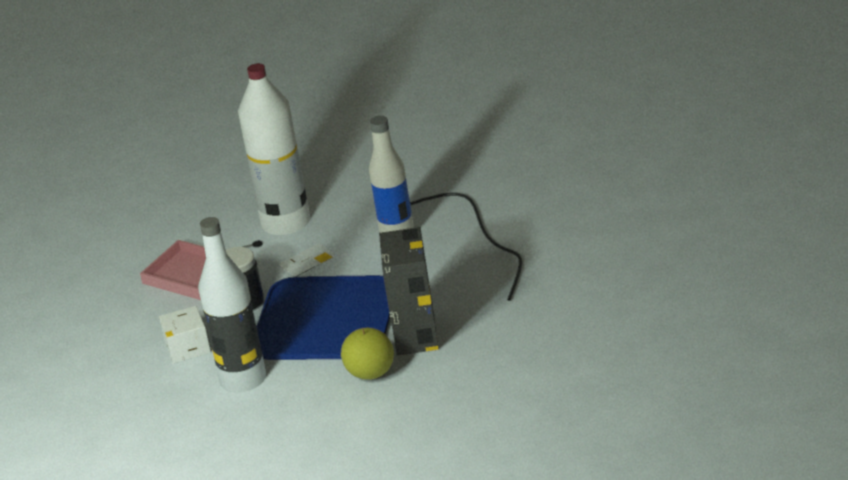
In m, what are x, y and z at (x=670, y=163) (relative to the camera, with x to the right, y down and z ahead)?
(0.431, -0.134, 4.160)

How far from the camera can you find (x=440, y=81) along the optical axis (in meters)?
4.50

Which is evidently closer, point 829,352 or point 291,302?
point 829,352

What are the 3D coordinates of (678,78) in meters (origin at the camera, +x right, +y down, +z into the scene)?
(0.470, -0.298, 4.394)

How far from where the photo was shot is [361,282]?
397.5cm

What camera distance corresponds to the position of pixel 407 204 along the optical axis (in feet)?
13.24

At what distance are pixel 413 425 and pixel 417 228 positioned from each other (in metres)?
0.33

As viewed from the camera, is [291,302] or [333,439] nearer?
[333,439]

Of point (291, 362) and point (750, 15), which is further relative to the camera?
point (750, 15)

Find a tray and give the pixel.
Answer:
(319, 315)

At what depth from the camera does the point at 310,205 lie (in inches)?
165.24

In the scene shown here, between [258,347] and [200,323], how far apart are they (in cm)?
14.0

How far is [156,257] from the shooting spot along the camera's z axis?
4.12 m

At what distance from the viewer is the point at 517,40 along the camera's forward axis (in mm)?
4588

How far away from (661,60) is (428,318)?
94.2 centimetres

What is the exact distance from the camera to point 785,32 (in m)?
4.48

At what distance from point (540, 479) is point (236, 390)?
1.812 feet

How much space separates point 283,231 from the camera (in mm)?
4127
